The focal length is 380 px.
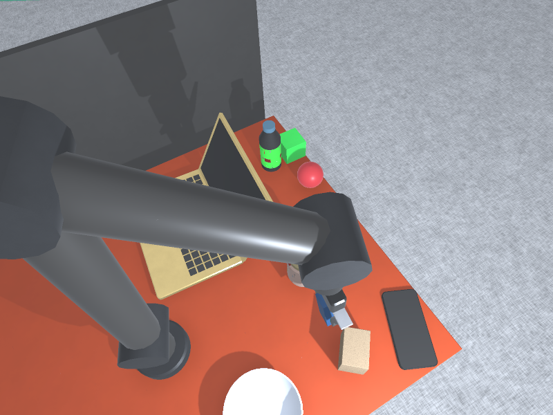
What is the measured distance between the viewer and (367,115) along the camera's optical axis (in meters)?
2.222

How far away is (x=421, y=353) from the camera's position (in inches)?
29.17

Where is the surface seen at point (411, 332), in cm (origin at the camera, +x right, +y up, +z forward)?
(27.5, -25.4, 76.3)

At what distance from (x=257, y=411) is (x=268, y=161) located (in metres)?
0.565

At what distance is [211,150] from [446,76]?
2.028m

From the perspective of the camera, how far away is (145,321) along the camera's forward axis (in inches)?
21.95

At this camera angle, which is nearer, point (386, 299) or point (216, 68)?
point (386, 299)

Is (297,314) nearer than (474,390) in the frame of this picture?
Yes

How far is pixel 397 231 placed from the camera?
5.919 feet

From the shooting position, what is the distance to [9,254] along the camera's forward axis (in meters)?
0.285

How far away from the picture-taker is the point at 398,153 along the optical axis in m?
2.058

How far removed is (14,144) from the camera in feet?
0.843

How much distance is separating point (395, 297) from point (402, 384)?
16.9 cm

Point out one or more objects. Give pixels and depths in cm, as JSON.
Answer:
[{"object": "ball", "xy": [310, 174], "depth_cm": 91.9}, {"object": "bottle", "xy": [270, 146], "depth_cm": 91.9}, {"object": "cube", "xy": [292, 145], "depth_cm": 97.3}, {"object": "box", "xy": [354, 351], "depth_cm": 69.4}]

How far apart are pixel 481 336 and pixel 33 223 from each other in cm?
170.5

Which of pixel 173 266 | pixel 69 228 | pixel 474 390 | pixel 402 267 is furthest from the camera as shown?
pixel 402 267

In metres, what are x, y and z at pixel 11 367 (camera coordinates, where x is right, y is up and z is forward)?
(-0.536, -0.323, 0.758)

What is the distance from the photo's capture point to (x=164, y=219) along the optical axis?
0.318 metres
